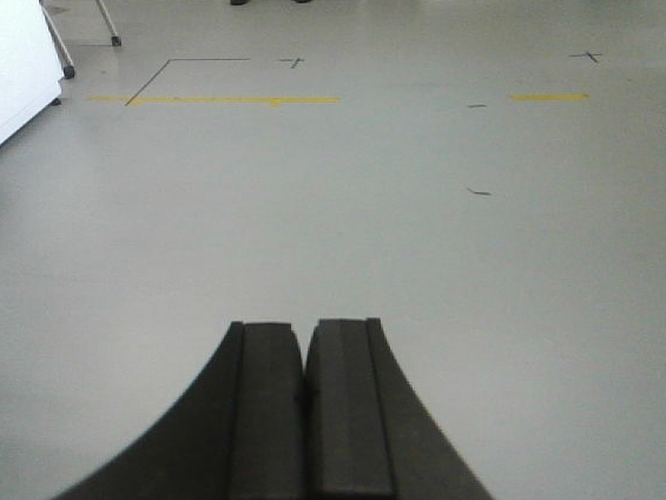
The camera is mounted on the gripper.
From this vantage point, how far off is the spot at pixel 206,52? 2.92 meters
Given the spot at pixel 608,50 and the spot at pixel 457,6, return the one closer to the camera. The spot at pixel 608,50
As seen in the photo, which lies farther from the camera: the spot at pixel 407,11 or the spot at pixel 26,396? The spot at pixel 407,11
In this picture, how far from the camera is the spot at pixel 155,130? 2.24 meters
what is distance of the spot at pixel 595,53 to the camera 2.60 meters
